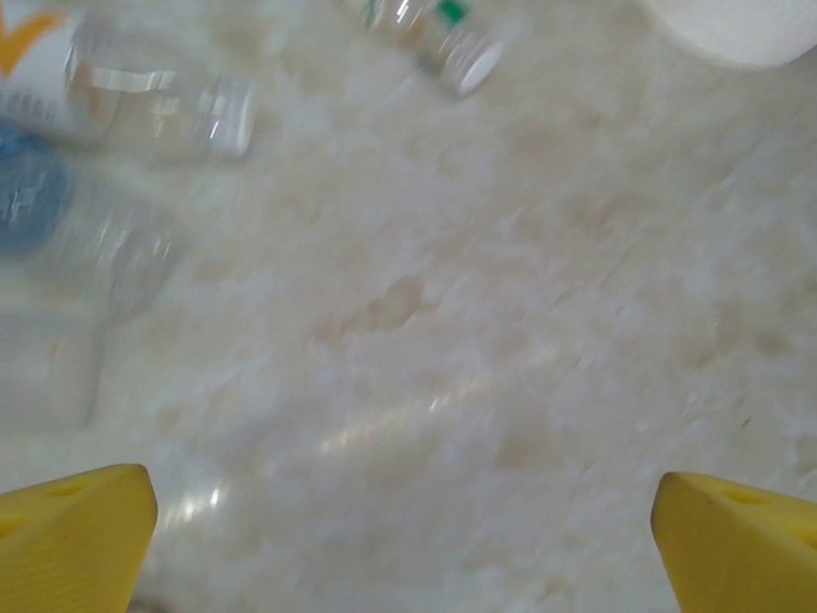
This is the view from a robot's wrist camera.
I need to point straight at the white cap located at [231, 134]. How much left/right, how much up/down?
1. 9.9 cm left and 3.7 cm down
2. 9.9 cm right and 3.7 cm down
3. 9.9 cm right and 3.7 cm up
4. 9.9 cm left and 3.7 cm up
4
How far into the scene is the white cap located at [231, 134], counting from the camera?
1. 135.4 cm
2. 28.7 cm
3. 62.3 cm
4. 13.2 cm
2
